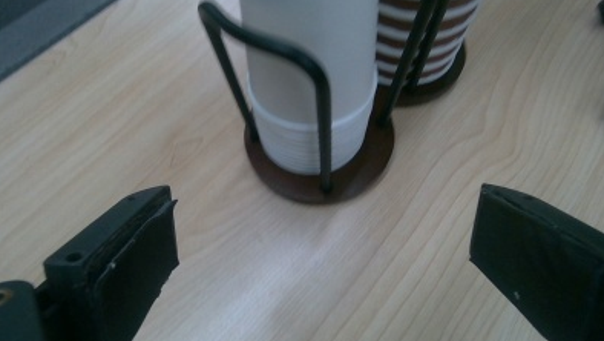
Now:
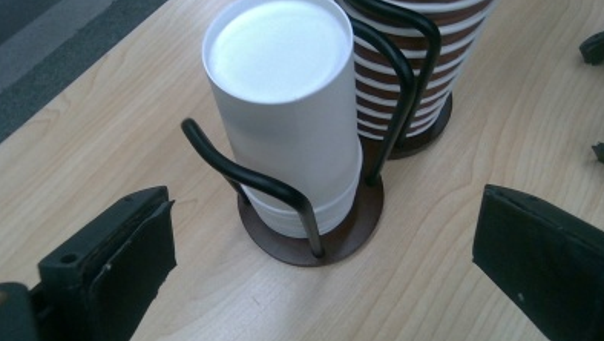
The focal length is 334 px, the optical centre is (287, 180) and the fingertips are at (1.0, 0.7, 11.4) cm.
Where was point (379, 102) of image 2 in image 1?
[396, 34]
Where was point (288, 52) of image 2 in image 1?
out of view
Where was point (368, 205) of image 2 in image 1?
[377, 146]
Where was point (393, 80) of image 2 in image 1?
[413, 3]
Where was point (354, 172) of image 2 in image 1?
[370, 92]
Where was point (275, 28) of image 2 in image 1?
out of view
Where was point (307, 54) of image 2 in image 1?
out of view
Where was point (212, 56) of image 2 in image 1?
out of view
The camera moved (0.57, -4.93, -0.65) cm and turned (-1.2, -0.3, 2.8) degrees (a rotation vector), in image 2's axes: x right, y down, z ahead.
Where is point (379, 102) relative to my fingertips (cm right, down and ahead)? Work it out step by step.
In image 1: (396, 34)
Lens distortion: small
Without the rotation = (396, 34) rotated by (1.2, 0.3, -2.8) degrees = (391, 20)
Shift in y = 20 - 102 = -82 px
Pixels from centre = 20 - 180 = -160 px
Depth = (focal length * move down - pixels from centre * move ahead) / shift = (334 * (-4.93) - (-160) * (-0.65)) / (-82) = (-1646.62 - 104) / (-82) = -1750.62 / (-82) = 21.3 cm
Right of the camera = (x - centre x) * depth / focal length = (379 - 287) * 21.3 / 334 = 5.9 cm
Down from the camera = (y - centre y) * depth / focal length = (102 - 180) * 21.3 / 334 = -5.0 cm
Offset = (right, down, depth) - fingertips = (5.9, -5.0, 21.3) - (1.0, 0.7, 11.4) = (4.9, -5.7, 9.9) cm
If I closed now, would that point be between the fingertips? no
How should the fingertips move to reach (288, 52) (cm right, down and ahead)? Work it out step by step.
In image 1: out of view, so can't triangulate
Depth by eye ~ 12.5 cm
Right of the camera = (x - centre x) * depth / focal length = (288 - 287) * 12.5 / 334 = 0.0 cm
Down from the camera = (y - centre y) * depth / focal length = (52 - 180) * 12.5 / 334 = -4.8 cm
Offset = (right, down, depth) - fingertips = (0.0, -4.8, 12.5) - (1.0, 0.7, 11.4) = (-1.0, -5.5, 1.1) cm
If I closed now, would that point be between the fingertips? no
